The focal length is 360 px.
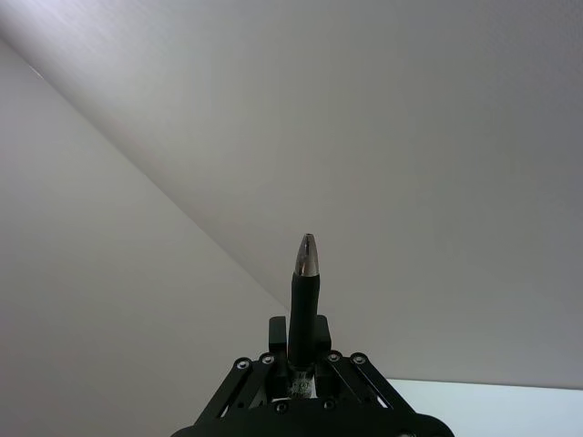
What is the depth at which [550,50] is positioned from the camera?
180 millimetres

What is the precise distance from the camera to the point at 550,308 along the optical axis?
29.8 cm

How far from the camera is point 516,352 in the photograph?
14.56 inches

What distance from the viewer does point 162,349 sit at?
734 mm

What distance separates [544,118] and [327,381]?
0.620 feet

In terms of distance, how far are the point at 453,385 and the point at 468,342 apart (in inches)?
5.31

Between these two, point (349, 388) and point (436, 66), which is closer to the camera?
point (349, 388)

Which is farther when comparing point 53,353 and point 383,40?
point 53,353

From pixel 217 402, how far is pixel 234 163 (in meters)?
0.401

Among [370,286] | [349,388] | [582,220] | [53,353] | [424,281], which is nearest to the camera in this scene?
[349,388]

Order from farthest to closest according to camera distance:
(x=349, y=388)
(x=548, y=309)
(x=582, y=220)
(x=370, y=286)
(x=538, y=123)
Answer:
(x=370, y=286)
(x=548, y=309)
(x=582, y=220)
(x=538, y=123)
(x=349, y=388)

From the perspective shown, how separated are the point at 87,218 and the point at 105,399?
37.0 centimetres

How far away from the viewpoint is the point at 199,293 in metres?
0.800

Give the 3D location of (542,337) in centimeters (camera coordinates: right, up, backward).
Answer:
(23.3, -11.0, -32.9)

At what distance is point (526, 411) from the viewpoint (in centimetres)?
38.3

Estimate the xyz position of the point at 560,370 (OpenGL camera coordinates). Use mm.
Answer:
(261, -146, -343)

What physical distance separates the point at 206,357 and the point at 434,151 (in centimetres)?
66.2

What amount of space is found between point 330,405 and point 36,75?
41.52 inches

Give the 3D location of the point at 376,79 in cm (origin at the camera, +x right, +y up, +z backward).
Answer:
(6.2, 10.0, -25.6)

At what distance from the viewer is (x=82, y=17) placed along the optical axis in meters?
0.501

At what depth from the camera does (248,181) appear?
50.5cm

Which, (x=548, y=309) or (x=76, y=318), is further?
(x=76, y=318)

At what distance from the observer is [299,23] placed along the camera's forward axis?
0.265 m
